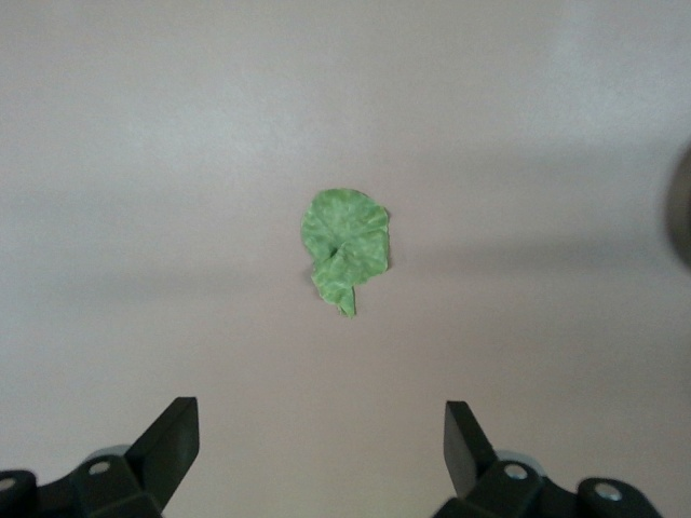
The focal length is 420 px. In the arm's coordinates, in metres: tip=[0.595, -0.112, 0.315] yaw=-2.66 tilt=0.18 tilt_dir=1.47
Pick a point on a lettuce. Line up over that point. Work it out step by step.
Lettuce: at (346, 246)
Going straight down, the gripper lands at: (367, 253)
Offset right in the picture ≈ -0.024 m
Offset up in the picture ≈ 0.007 m
Picture right, in the arm's axes = (cos(yaw), sin(yaw)) = (cos(-2.66), sin(-2.66)) = (-0.886, -0.463)
Picture up, in the arm's axes = (-sin(yaw), cos(yaw)) = (0.463, -0.886)
Move = offset right * picture right + offset up * picture up = -0.024 * (-0.886, -0.463) + 0.007 * (0.463, -0.886) = (0.025, 0.005) m
Goal = tip + move = (0.595, -0.112) + (0.025, 0.005) = (0.620, -0.107) m
Length of the move = sqrt(0.025^2 + 0.005^2) = 0.025 m
Lined up to begin with (within 0.02 m)? 0.025 >= 0.02, so no
